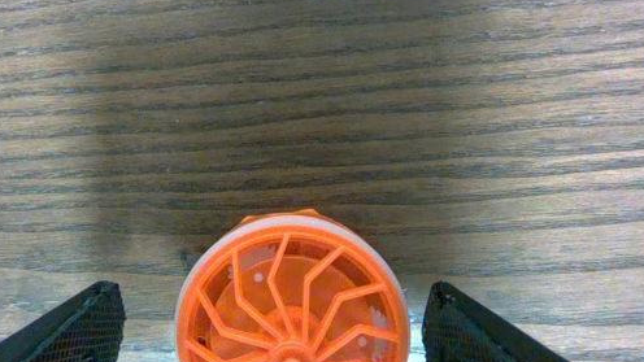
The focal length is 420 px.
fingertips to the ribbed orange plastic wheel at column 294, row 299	9 millimetres
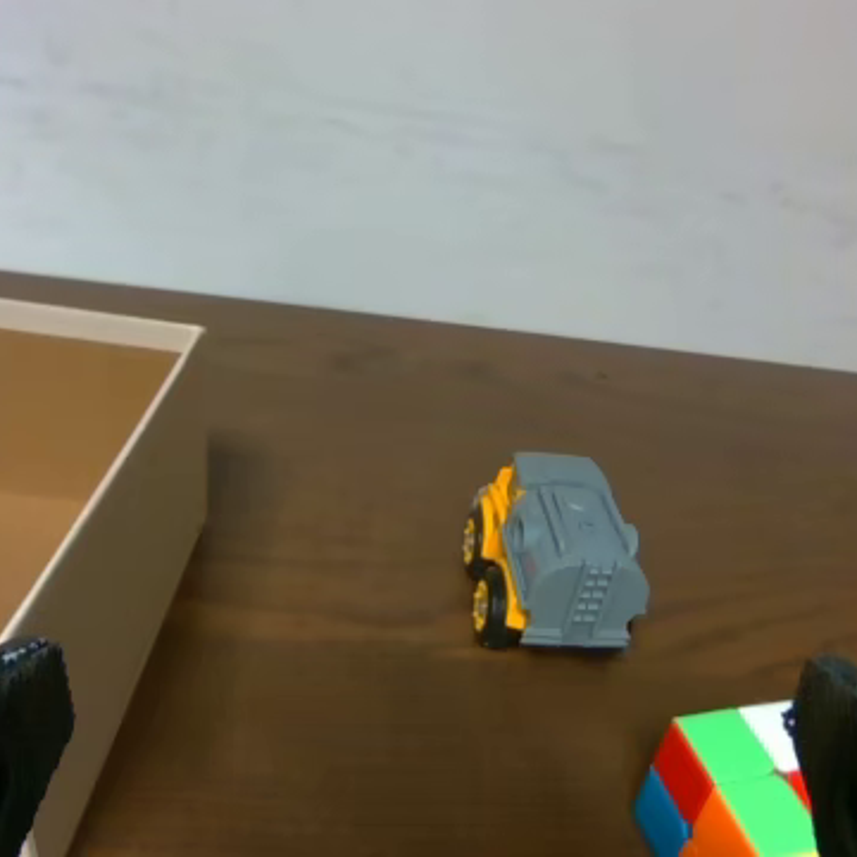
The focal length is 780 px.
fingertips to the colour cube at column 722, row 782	182 millimetres
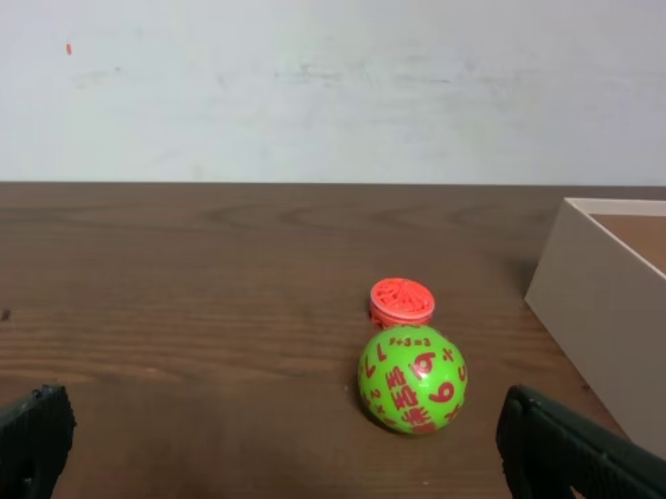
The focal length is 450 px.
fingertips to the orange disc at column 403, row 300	290 millimetres
